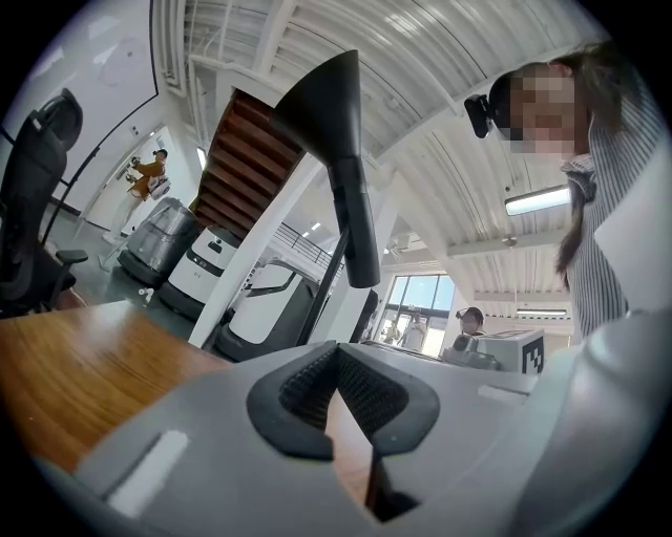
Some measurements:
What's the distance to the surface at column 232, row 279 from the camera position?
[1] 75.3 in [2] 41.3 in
2
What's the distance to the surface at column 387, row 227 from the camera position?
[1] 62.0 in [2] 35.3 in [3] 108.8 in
1
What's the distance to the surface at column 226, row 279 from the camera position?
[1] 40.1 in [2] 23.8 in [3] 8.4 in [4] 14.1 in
1
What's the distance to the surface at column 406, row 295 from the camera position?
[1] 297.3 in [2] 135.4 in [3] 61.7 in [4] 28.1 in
1
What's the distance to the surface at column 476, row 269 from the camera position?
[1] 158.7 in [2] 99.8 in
2
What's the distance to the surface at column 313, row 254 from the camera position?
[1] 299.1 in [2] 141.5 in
1
